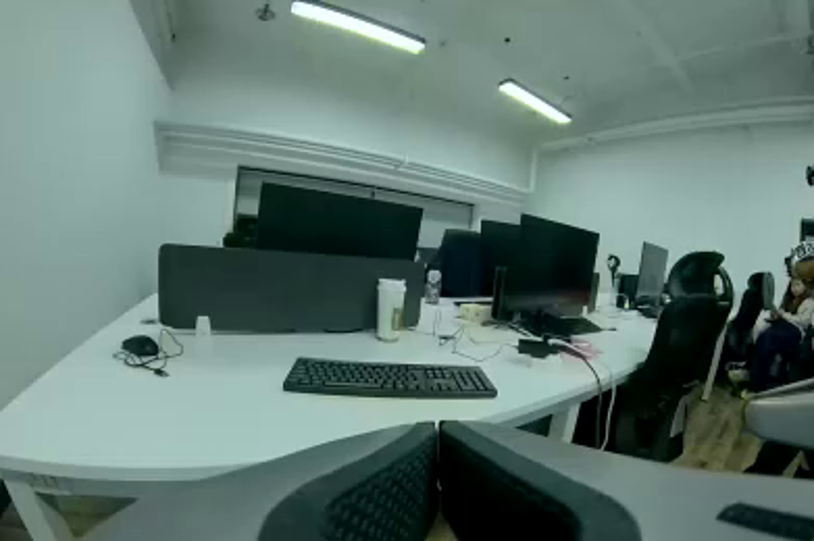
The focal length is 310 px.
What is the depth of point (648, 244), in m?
1.743
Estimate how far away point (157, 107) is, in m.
2.337
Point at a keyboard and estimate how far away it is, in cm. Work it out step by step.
Position in the image: (388, 377)
Opposite edges: (288, 375), (492, 385)
Apparent span = √((492 − 288)² + (385 − 375)²) = 204 px
True span ≈ 44.9 cm
Depth = focal length × true span ÷ apparent span = 310 × 44.9 ÷ 204 = 68.2 cm
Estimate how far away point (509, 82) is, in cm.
312.5
